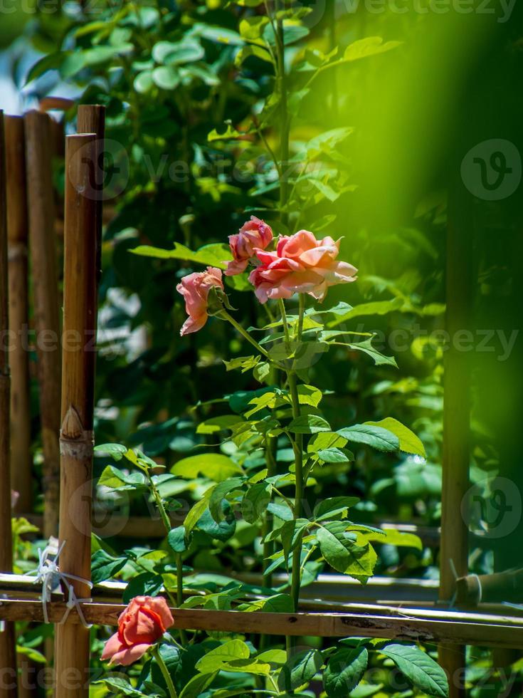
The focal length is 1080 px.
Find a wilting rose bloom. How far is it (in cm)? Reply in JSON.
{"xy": [300, 267], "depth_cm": 81.2}
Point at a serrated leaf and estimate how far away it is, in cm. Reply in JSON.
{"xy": [188, 255], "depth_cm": 100.4}
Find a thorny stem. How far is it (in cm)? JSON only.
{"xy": [298, 491], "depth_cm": 88.7}
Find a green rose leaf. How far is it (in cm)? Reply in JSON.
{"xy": [371, 436], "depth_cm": 85.3}
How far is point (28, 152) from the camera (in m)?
1.333
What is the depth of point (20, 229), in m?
1.379
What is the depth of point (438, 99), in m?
0.704
